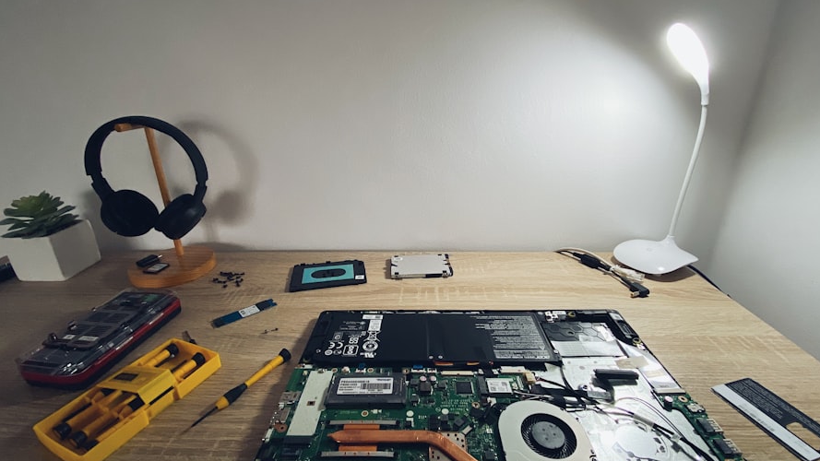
<question>What's the actual width across the black headphones?</question>
<answer>16.9 cm.</answer>
<question>depth from camera for the disassembled laptop</question>
<answer>39.5 cm.</answer>
<question>Judging by the image, how wide do you think the wooden headphone stand is?</question>
<answer>11.1 cm.</answer>
<question>how big is the white led desk lamp lengthwise</question>
<answer>31.9 cm.</answer>
<question>At what distance from the camera does the black headphones appear?</question>
<answer>60.3 cm.</answer>
